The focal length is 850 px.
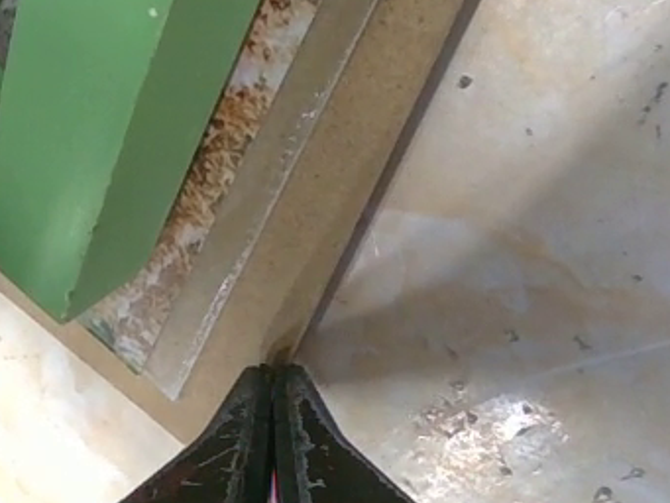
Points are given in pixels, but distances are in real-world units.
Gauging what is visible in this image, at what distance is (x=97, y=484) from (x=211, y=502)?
0.468 feet

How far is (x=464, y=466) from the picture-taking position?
0.465ft

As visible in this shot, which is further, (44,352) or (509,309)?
(44,352)

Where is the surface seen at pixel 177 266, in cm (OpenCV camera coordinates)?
(-2.8, 0.3, 15.1)

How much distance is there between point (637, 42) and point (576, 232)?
2.6 cm

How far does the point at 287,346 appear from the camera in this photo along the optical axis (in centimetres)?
14.8

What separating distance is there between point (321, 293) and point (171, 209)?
0.030m

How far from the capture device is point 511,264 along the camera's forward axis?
118 mm

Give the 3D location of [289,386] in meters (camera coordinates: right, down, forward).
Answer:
(-0.007, 0.020, 0.129)

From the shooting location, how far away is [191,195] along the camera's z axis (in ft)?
0.461

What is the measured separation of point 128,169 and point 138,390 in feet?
0.246

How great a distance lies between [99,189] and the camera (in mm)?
114

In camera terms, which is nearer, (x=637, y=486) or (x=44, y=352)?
(x=637, y=486)

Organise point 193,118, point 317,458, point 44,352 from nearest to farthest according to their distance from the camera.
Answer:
point 317,458
point 193,118
point 44,352

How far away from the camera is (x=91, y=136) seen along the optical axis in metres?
0.109

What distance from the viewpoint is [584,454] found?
127 mm

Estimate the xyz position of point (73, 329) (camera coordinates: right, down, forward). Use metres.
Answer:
(-0.055, 0.016, 0.177)

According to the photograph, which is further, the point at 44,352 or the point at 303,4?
the point at 44,352

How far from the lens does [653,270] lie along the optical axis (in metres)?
0.108

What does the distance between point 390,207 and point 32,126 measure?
0.169 ft

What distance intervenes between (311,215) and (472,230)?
0.082 feet

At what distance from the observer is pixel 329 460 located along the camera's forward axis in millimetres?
98

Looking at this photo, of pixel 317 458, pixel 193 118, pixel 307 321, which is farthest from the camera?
pixel 307 321
